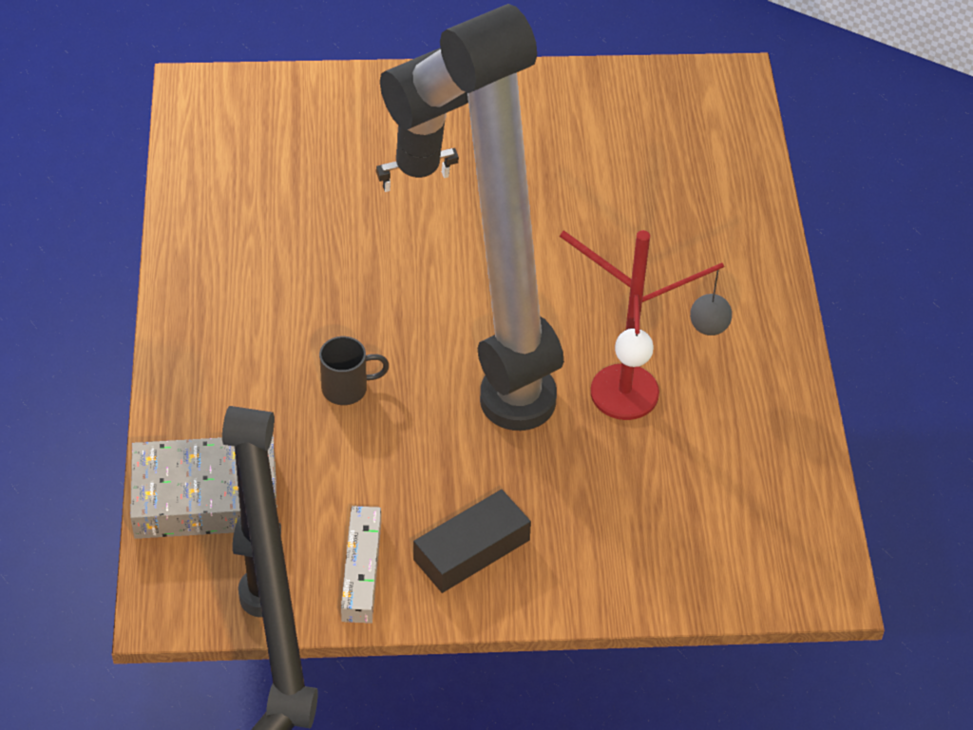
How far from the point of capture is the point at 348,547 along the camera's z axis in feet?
10.220

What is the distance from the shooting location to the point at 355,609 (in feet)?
10.004

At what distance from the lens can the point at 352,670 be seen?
3.905 m

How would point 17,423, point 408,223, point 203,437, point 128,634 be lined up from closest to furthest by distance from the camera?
1. point 128,634
2. point 203,437
3. point 408,223
4. point 17,423

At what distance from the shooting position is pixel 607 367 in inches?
133.02

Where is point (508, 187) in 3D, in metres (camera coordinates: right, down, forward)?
(0.032, -0.255, 3.005)

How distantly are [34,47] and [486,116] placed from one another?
7.700 feet

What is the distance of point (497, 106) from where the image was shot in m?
2.914

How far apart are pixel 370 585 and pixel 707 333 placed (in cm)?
68.1

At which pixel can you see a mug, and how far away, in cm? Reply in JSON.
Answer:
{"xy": [346, 370], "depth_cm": 327.1}

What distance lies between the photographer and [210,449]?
3.203 m

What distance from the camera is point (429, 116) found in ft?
10.100

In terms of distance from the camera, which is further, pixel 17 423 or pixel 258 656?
pixel 17 423

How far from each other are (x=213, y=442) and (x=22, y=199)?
5.391 feet

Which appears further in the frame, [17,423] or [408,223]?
[17,423]

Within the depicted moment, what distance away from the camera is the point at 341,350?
333.7 cm

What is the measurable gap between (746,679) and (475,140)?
140.2 cm

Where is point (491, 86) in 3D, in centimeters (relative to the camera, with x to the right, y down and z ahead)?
(0.7, -38.7, 289.1)
